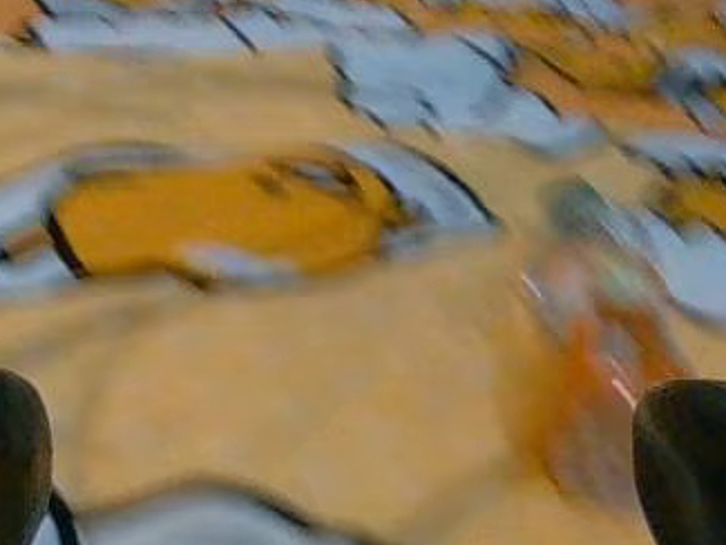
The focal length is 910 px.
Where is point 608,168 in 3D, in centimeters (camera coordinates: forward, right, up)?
(50.6, 13.2, 5.5)

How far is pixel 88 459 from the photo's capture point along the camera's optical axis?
27.0cm

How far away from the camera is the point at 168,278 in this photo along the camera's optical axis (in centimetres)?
33.8

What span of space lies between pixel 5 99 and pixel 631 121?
1.234ft

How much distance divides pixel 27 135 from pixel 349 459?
0.248m

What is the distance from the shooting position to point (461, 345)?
34.0cm

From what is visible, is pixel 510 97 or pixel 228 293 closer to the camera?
pixel 228 293

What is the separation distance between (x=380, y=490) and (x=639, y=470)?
0.581ft

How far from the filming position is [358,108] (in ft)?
1.731

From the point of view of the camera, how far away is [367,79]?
0.582 metres

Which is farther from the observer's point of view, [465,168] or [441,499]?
[465,168]

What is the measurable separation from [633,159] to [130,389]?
340mm

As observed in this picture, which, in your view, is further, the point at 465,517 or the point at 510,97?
the point at 510,97

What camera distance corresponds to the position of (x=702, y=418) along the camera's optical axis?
96mm

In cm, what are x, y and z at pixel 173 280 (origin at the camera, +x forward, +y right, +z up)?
(33.7, -7.3, -0.3)

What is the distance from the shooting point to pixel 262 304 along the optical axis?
337 millimetres

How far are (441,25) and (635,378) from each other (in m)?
0.499

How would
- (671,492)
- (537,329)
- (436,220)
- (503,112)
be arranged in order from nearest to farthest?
1. (671,492)
2. (537,329)
3. (436,220)
4. (503,112)

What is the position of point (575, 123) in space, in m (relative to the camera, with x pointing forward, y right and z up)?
(0.564, 0.127, 0.089)

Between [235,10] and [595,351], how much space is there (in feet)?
1.594

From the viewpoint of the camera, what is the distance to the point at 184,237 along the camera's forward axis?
362 mm

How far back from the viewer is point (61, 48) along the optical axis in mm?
563

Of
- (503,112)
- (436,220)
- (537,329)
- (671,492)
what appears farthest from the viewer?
(503,112)
